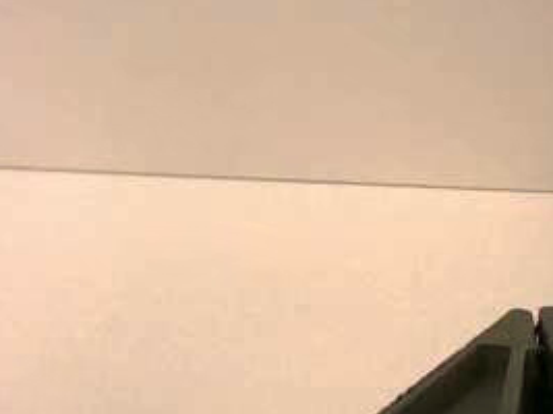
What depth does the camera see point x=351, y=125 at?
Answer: 705 millimeters
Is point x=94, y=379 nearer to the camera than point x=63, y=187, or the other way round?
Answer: point x=94, y=379
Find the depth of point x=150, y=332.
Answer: 671 millimeters
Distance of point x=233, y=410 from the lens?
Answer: 600 millimeters
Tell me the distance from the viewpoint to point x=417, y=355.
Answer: 593 millimeters
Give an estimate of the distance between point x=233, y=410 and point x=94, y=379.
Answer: 108 millimeters
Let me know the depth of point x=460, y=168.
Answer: 694 millimeters
